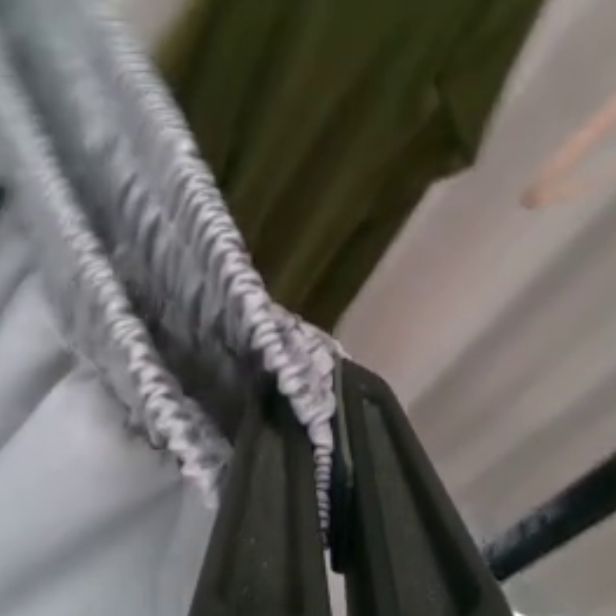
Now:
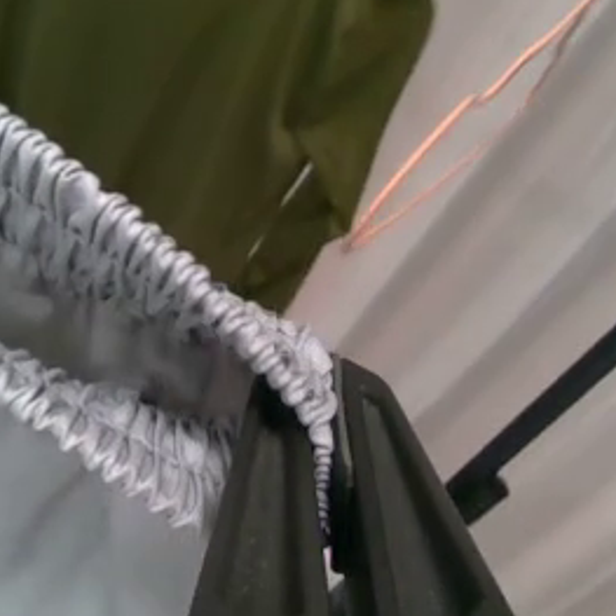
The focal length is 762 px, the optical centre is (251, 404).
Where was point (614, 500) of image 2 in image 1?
out of view
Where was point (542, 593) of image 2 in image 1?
out of view
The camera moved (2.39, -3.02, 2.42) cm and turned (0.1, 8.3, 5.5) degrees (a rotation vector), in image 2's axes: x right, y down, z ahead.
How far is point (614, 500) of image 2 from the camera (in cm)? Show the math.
Match in image 1: out of view, so can't triangulate
Estimated depth: about 121.0 cm
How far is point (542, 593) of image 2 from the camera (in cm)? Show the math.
Match in image 1: out of view, so can't triangulate
Estimated depth: about 134.2 cm
